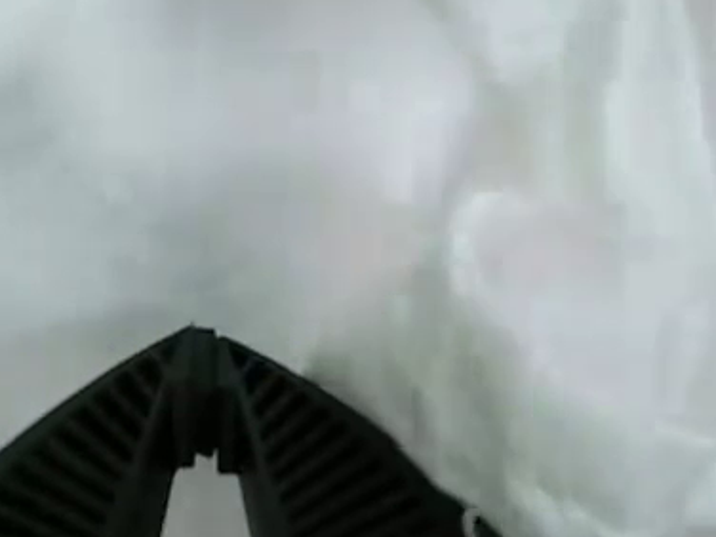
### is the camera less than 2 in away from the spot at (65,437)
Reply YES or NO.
NO

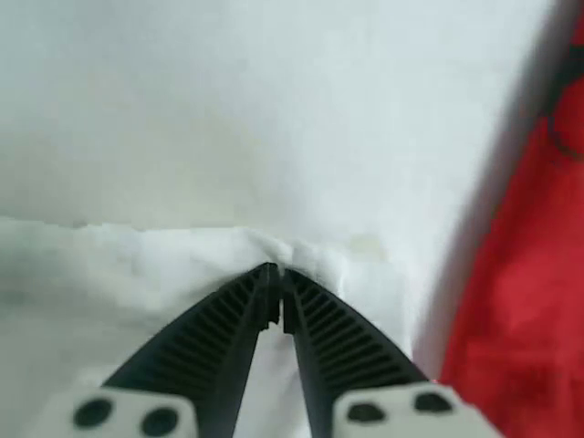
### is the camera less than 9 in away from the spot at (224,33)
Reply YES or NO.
YES

